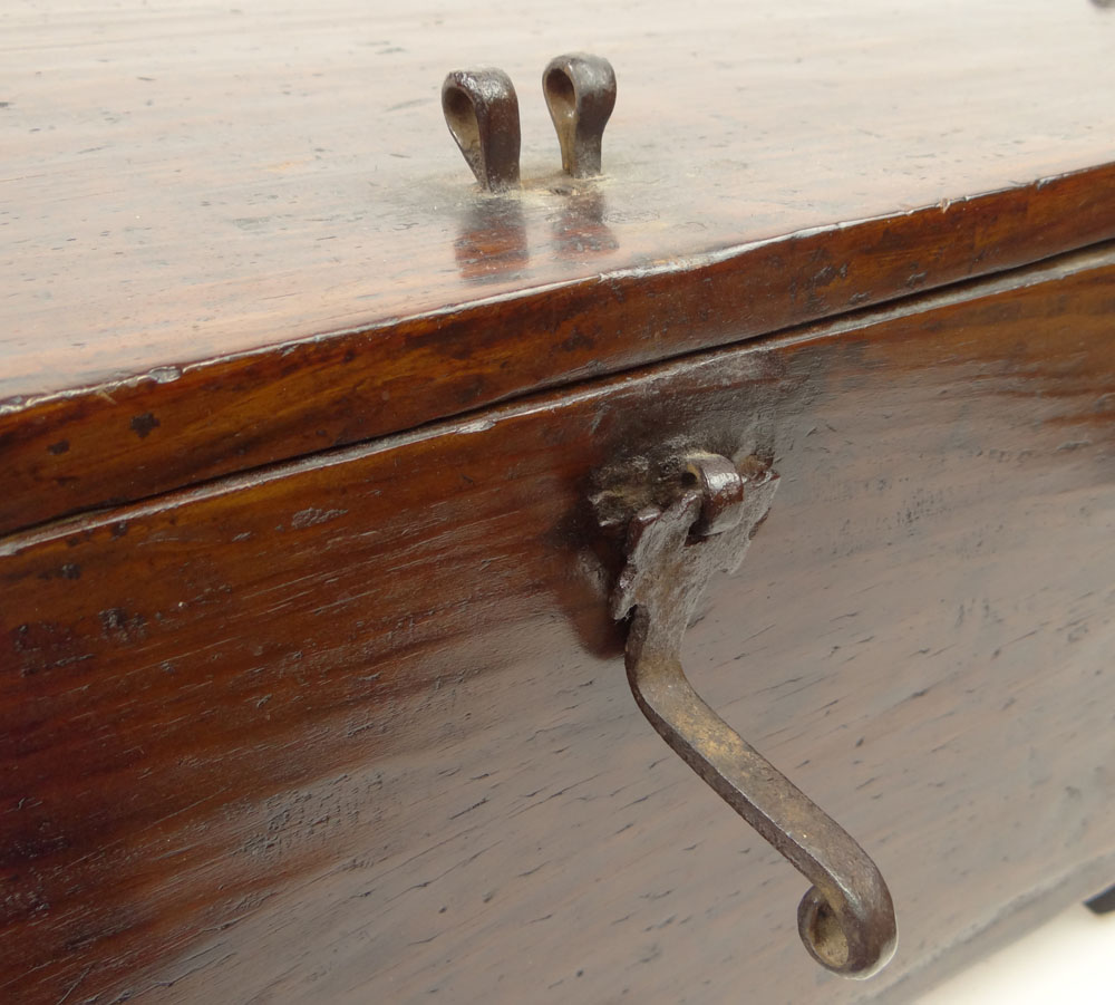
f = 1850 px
the curled hook end z-depth (inches) = 10
the surface at (656, 779) or the surface at (229, 840) nearer camera = surface at (229, 840)
the rusted iron hardware at (703, 734) distance from lens (inches) = 10
distance camera to the surface at (885, 455) (inches) = 11
distance from the surface at (885, 455) to the curled hook end at (847, 935) (inches) = 3
depth reading for the surface at (289, 656) (inches) = 10
